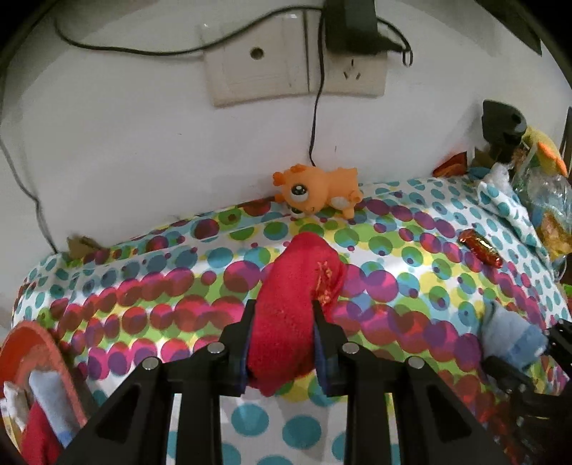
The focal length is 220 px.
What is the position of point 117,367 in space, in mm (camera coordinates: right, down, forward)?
(-138, 100, 123)

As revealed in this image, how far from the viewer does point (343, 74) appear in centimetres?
14.7

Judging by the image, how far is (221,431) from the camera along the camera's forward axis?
0.335 ft

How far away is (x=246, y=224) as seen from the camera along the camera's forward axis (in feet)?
0.71

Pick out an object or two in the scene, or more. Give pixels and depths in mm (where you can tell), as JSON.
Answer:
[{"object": "red sock", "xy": [296, 304], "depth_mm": 85}, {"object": "spotted cloth", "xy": [143, 285], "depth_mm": 176}, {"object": "basket", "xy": [47, 343]}]

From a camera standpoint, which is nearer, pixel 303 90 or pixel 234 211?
pixel 303 90

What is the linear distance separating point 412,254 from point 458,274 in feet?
0.18

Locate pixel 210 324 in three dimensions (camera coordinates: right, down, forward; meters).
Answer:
(-0.054, 0.058, 0.152)

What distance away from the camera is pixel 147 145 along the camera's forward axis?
0.16 meters

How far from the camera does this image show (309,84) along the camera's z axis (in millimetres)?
151

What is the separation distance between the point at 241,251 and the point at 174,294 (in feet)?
0.23

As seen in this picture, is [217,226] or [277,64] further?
[217,226]

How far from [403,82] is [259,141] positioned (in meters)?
0.17

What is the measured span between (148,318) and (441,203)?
34.9 centimetres

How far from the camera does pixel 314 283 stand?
9.8 cm

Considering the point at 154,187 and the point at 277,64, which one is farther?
the point at 154,187

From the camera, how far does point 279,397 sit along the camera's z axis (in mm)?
117

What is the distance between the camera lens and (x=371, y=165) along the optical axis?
0.779 feet
